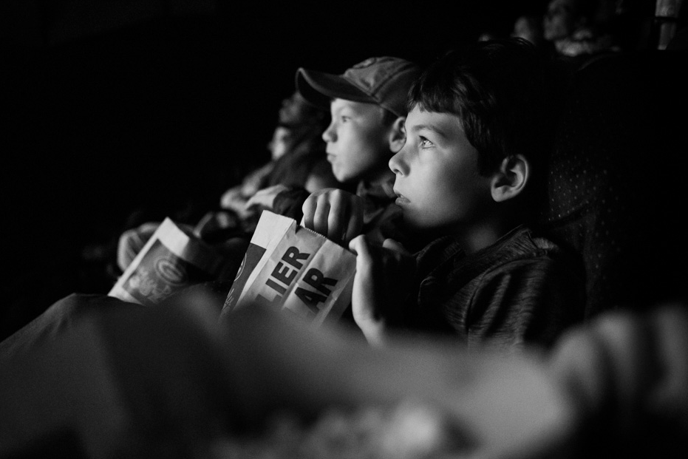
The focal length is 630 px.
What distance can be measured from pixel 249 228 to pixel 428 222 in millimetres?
411

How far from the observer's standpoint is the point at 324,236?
60 centimetres

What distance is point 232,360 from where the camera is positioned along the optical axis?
31 cm

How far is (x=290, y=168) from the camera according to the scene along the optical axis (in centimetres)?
140

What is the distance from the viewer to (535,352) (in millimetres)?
483

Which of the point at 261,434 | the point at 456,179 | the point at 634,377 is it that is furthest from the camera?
the point at 456,179

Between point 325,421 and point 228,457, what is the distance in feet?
0.15

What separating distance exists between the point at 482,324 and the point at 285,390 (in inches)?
13.1

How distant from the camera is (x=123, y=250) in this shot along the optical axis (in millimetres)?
1090

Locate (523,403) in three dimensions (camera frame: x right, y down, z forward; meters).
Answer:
(0.07, 0.07, 0.26)

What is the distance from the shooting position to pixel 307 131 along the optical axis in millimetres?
1562

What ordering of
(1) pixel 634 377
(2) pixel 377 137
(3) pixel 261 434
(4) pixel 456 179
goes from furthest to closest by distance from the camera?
(2) pixel 377 137, (4) pixel 456 179, (3) pixel 261 434, (1) pixel 634 377

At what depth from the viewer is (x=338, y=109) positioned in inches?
45.5

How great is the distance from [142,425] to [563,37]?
1.51m

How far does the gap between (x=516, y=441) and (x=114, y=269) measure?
1.24m

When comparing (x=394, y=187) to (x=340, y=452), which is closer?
(x=340, y=452)

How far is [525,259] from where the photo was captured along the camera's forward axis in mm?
628

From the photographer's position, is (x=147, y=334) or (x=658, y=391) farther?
(x=147, y=334)

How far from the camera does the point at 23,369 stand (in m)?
0.34

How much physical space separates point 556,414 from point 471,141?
1.66ft

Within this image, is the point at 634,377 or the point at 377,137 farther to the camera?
the point at 377,137

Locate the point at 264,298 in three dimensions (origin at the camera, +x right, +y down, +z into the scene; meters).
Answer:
(-0.07, 0.06, 0.59)

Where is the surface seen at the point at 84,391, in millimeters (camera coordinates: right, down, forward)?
(-129, 81, 316)
